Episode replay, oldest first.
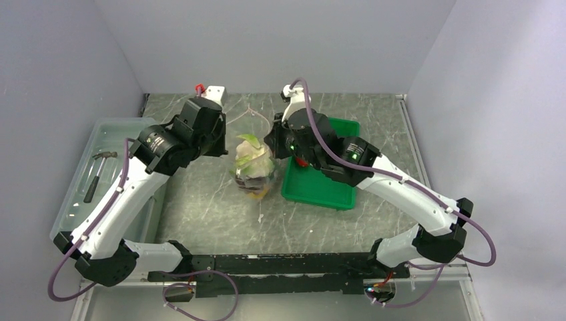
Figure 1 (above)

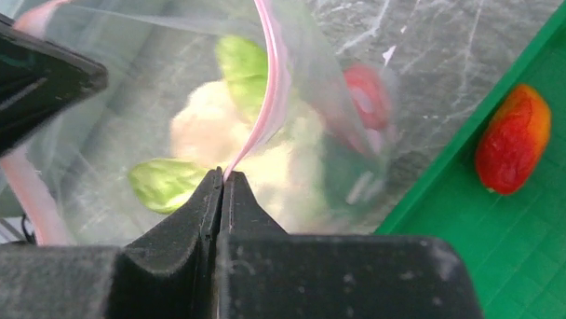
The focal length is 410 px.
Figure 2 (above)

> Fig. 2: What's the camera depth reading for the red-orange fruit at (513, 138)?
It's roughly 392mm from the lens.
